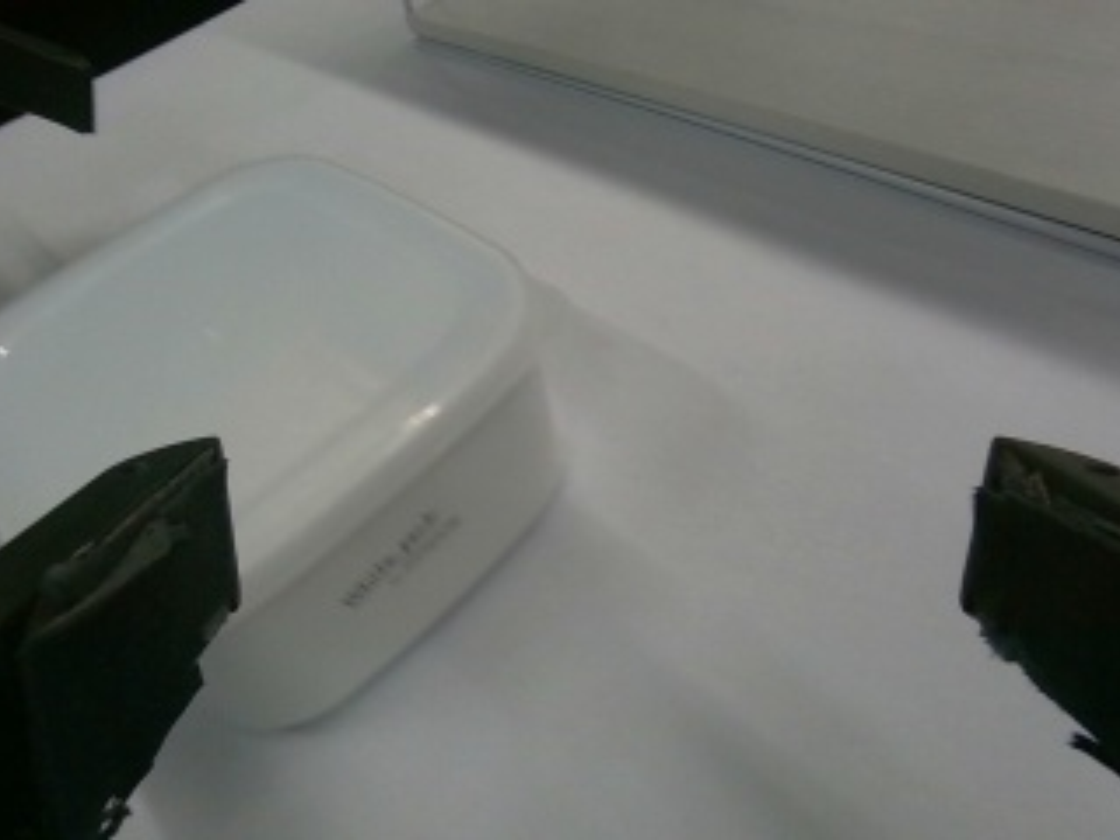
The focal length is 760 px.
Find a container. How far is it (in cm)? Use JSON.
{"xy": [264, 383], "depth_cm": 16.7}
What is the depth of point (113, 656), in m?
0.065
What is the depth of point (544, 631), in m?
0.180
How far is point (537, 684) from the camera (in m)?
0.172
